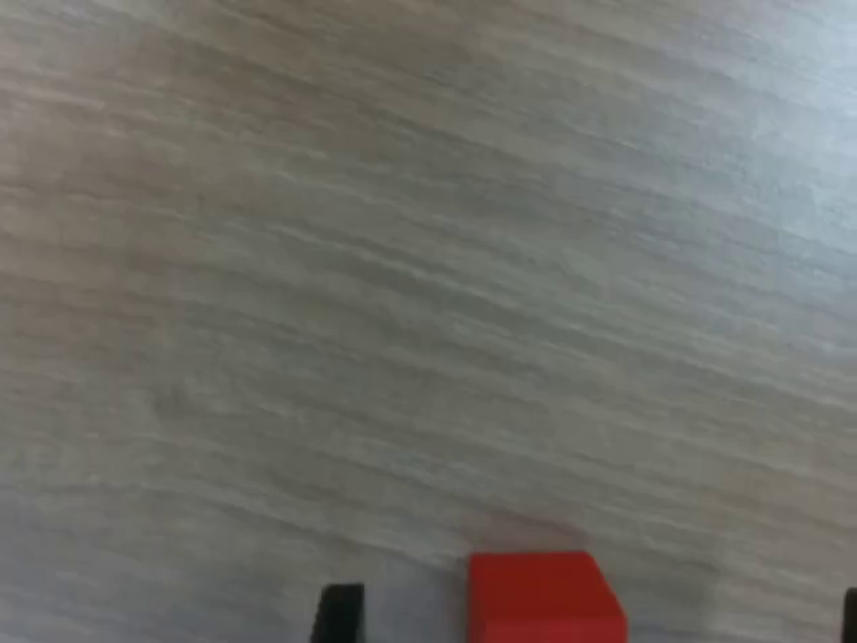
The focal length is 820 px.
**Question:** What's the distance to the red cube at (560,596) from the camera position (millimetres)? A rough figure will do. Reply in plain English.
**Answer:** Seen from the camera, the red cube at (560,596) lies at a depth of 151 mm.

